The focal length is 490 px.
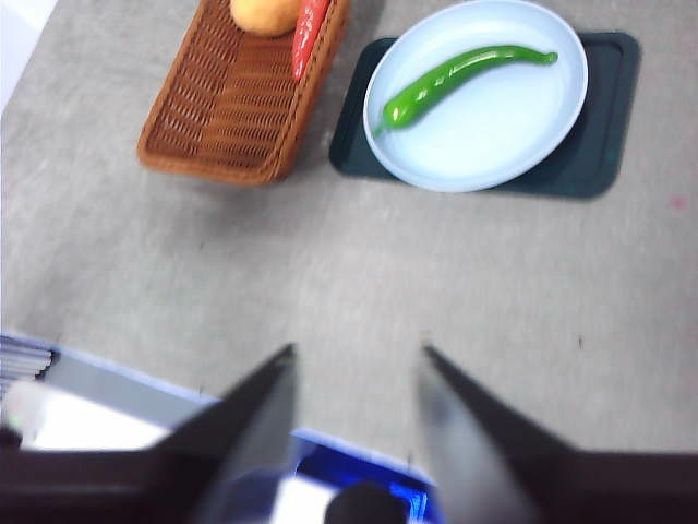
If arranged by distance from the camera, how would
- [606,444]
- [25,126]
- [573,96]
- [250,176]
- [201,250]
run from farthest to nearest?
[25,126] → [201,250] → [250,176] → [573,96] → [606,444]

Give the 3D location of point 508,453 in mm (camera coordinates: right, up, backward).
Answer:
(24, -30, -78)

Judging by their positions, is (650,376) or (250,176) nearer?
(650,376)

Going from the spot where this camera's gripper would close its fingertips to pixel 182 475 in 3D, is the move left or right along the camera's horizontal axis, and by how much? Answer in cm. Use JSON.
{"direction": "left", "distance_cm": 2.2}

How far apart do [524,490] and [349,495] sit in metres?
0.360

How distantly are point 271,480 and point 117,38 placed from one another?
79.2 centimetres

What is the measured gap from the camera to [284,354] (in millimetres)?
122

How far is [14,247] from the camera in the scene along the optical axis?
663 mm

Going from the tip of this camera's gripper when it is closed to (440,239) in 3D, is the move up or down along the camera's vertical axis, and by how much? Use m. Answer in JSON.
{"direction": "up", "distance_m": 0.045}

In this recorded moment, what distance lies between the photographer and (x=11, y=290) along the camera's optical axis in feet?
2.096

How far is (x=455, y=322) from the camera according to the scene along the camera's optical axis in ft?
1.359

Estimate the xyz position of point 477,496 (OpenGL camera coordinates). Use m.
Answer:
(0.021, -0.041, -0.086)

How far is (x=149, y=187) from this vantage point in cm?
60.1

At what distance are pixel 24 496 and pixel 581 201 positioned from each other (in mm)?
422

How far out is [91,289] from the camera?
0.586 m

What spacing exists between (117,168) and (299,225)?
292 mm

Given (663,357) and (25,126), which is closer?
(663,357)

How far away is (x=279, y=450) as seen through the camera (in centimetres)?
10.6

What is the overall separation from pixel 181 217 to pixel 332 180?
190 mm

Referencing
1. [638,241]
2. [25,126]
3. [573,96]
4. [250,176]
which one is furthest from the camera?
[25,126]

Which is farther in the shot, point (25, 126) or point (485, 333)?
point (25, 126)

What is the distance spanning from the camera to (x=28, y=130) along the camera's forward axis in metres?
0.732

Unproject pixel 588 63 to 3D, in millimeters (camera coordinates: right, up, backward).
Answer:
(203, 173, -436)

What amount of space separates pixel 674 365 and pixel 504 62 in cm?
29.1

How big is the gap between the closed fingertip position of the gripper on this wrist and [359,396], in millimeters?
306

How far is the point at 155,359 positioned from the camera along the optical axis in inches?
20.48

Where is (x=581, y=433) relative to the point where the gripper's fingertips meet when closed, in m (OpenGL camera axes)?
(0.161, -0.099, -0.222)
